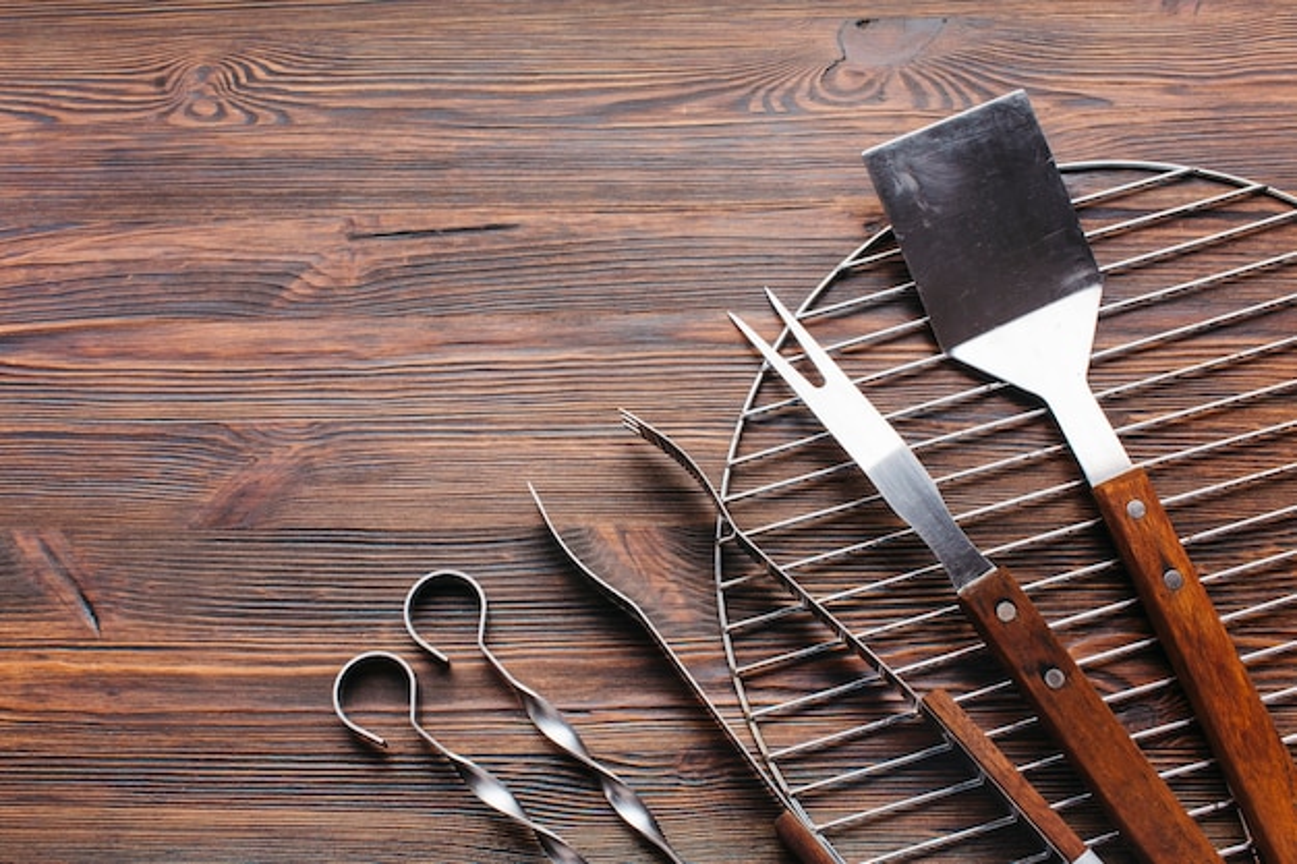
How wide do my fingers need to spread to hold the wide metal spatula blade at (983, 218)? Round it. Spell it out.
Three inches
how long the wide metal spatula blade at (983, 218) is? Round it. Spell it out.
Five inches
What does the fork tine at (775, 357) measure lengthwise? Round it. Spell it out.
Two inches
